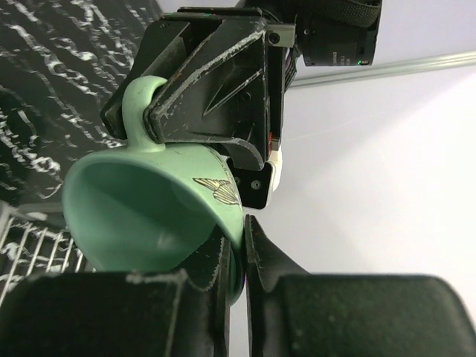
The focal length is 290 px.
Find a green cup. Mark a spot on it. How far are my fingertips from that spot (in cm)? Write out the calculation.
Where the fingertips would meet: at (237, 219), depth ≈ 14.9 cm
Green cup: at (144, 202), depth ≈ 15.4 cm
Ahead = object depth - fingertip depth = 15.4 - 14.9 = 0.5 cm
Right of the fingertips ≈ -4.9 cm
Down from the fingertips ≈ -0.8 cm
Distance = sqrt(ahead^2 + right^2 + down^2) = sqrt(0.5^2 + (-4.9)^2 + (-0.8)^2) = 5.0 cm
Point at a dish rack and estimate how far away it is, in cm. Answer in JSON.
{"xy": [37, 245], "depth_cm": 41.5}
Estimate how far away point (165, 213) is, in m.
0.163
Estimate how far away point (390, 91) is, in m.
0.927
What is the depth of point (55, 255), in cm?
44.0
